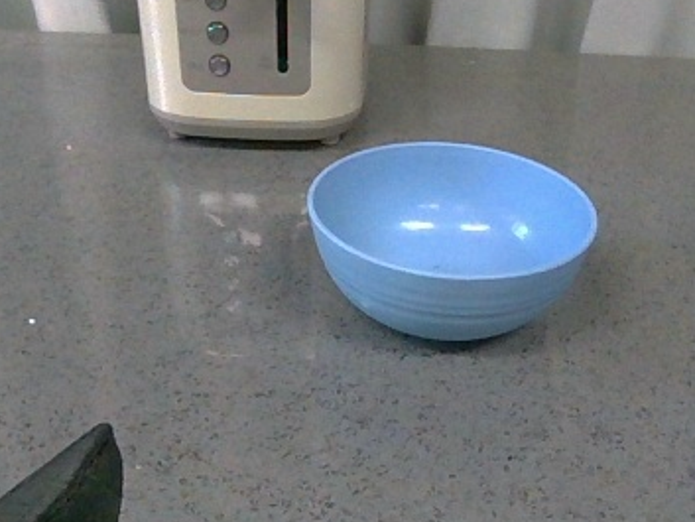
[request] Which one is closer up, the spot at (x=148, y=44) or the spot at (x=538, y=375)? Reply in plain English.
[reply] The nearer one is the spot at (x=538, y=375).
[request] Measure the spot at (x=408, y=79) to the spot at (x=148, y=44), straight line. Reply in plain English.
[reply] Around 10.2 inches, point to point.
[request] Measure the straight-line distance from the spot at (x=390, y=62) to the spot at (x=538, y=375). Reply in plain English.
[reply] Best guess: 18.3 inches.
[request] Do you think the spot at (x=688, y=489) or the spot at (x=36, y=505) is closer to the camera? Reply in plain English.
[reply] That's the spot at (x=36, y=505).
[request] Looking at this photo, what's the depth of the spot at (x=528, y=442)? Reply in plain English.
[reply] The depth is 12.3 inches.
